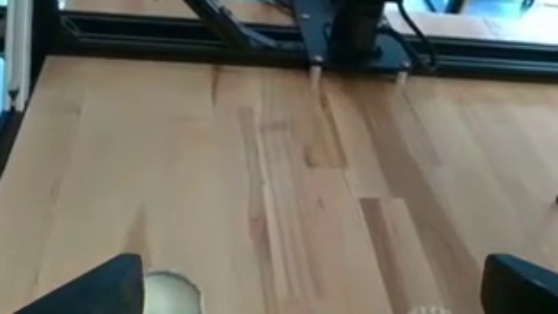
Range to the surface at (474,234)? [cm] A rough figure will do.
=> 51
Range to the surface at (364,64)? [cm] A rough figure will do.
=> 68
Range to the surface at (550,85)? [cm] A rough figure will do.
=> 74
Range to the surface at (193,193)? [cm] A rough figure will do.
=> 50
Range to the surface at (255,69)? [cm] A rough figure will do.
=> 68
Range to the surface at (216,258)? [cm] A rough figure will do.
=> 45
